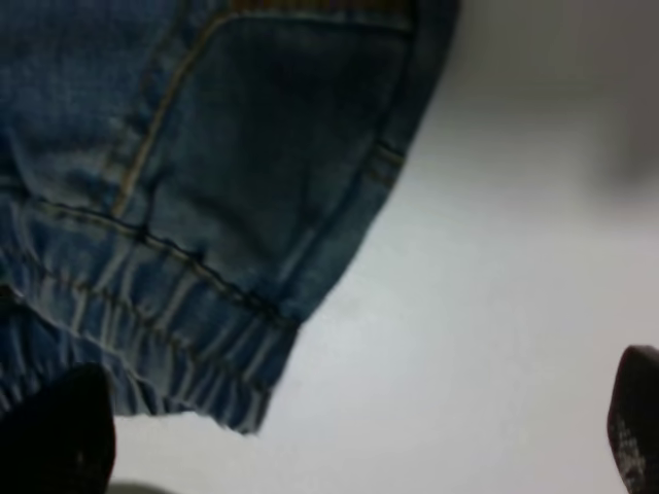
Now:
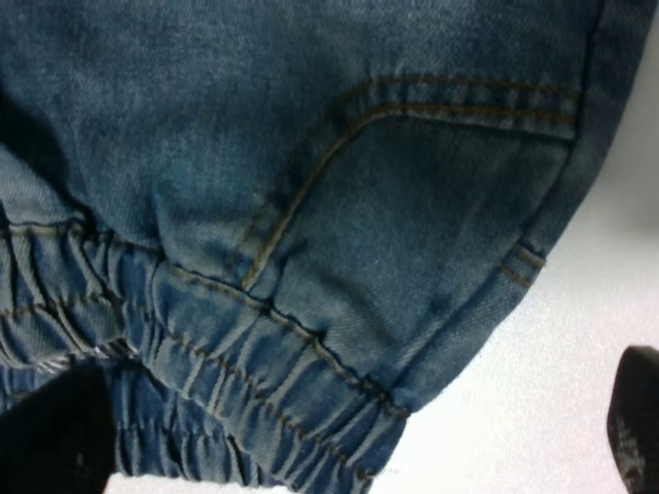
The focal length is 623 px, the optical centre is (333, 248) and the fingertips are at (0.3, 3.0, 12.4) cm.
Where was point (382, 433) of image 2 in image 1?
[273, 345]
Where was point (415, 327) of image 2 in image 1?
[290, 238]
